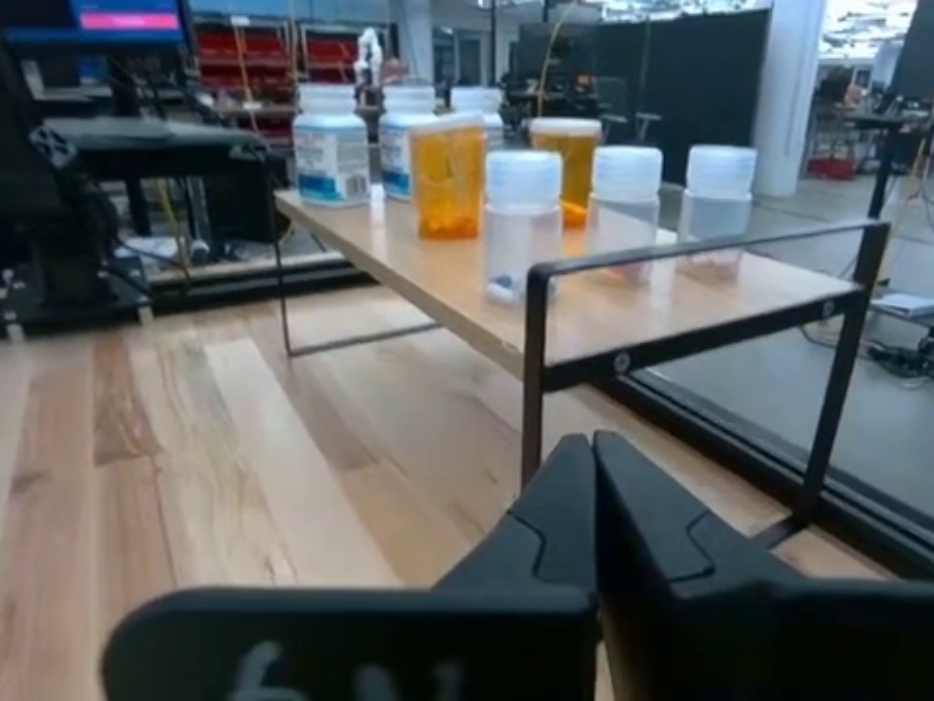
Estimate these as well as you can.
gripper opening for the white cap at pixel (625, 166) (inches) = 1.2
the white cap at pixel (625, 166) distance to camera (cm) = 29.3
